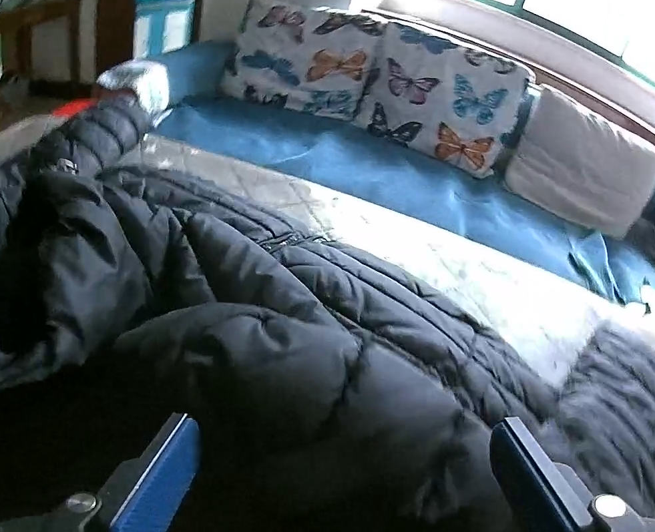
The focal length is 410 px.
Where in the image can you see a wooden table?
(28,23)

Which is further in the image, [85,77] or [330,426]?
[85,77]

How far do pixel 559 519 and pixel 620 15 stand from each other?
266.4 cm

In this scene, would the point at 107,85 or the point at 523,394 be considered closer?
the point at 523,394

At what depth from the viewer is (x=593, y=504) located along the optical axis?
58 millimetres

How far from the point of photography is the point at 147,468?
7.7cm

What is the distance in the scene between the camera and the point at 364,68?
1.508 metres

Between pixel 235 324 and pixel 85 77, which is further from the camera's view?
pixel 85 77

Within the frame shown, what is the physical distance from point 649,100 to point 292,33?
1.909 metres

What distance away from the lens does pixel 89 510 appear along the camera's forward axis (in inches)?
2.30

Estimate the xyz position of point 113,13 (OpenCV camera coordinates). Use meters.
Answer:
(-1.431, -1.728, 2.123)

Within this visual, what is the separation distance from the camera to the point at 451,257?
38.3cm

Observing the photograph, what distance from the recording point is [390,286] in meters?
0.284

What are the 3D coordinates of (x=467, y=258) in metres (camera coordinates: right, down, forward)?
(0.135, -0.009, 0.389)

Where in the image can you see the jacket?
(274, 310)

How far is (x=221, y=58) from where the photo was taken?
1.583 metres

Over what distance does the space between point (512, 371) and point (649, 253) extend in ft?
5.088

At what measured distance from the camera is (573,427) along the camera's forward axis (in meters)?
0.220

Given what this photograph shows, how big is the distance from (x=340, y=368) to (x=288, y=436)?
24 mm

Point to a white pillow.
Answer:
(581, 171)
